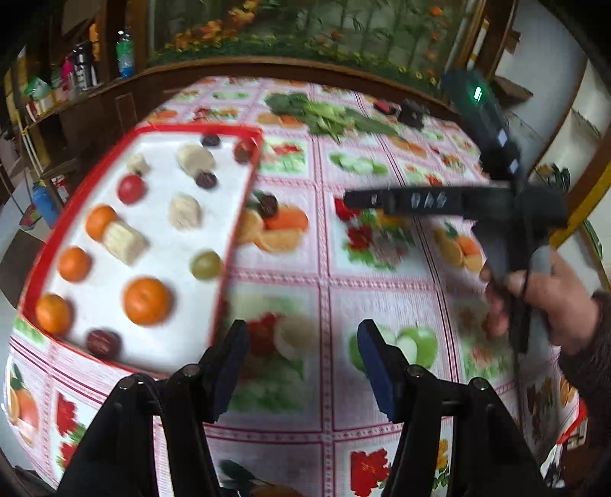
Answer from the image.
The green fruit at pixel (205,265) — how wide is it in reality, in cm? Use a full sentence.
A grasp on the green fruit at pixel (205,265) requires a jaw opening of about 2.5 cm.

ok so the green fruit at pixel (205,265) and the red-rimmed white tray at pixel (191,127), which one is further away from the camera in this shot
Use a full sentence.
In this photo, of the green fruit at pixel (205,265) and the red-rimmed white tray at pixel (191,127), the more distant one is the red-rimmed white tray.

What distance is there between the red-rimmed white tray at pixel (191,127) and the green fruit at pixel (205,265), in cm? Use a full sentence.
The estimated distance from the green fruit at pixel (205,265) to the red-rimmed white tray at pixel (191,127) is 22.5 cm.

